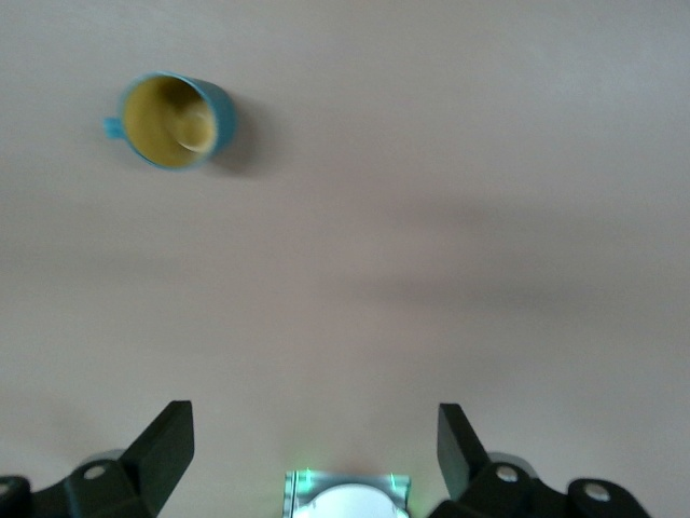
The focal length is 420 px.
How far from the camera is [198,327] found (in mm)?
539

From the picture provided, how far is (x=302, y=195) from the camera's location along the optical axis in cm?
48.0

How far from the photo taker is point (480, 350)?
0.568m

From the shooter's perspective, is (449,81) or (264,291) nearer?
(449,81)

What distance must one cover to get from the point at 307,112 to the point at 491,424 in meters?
0.507

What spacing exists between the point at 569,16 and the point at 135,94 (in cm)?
42.9

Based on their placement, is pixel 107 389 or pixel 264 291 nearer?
pixel 264 291

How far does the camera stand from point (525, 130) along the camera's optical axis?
46.2 centimetres

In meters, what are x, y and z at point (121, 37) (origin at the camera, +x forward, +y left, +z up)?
(0.414, 0.227, 0.224)

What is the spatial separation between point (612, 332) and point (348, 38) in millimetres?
508

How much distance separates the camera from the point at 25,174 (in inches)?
18.09

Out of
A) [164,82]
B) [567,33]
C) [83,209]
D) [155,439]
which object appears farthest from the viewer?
[83,209]

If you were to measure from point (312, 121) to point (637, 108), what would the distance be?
361mm

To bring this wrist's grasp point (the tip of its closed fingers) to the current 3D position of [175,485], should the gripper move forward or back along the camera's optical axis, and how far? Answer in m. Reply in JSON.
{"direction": "back", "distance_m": 0.032}

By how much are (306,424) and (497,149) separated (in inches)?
17.74

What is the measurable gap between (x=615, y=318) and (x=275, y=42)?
0.545 metres

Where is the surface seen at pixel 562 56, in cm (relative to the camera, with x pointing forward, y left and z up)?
(43.6, -22.6, 21.5)

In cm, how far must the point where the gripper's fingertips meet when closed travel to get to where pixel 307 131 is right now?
35.4

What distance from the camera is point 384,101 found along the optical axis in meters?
0.446

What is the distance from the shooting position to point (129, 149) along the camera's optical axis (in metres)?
0.455

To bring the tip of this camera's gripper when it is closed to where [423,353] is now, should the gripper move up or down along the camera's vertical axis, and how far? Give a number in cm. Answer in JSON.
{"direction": "down", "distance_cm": 6.6}

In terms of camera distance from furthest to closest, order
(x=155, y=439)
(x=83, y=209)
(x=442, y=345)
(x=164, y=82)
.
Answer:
(x=442, y=345) > (x=83, y=209) > (x=164, y=82) > (x=155, y=439)

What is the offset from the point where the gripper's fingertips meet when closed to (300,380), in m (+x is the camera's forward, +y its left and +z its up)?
(0.411, 0.055, -0.105)

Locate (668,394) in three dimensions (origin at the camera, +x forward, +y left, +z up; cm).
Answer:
(61.0, -47.4, -19.7)

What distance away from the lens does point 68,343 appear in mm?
540

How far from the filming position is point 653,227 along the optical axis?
51.1 centimetres

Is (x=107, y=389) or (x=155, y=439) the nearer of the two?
(x=155, y=439)
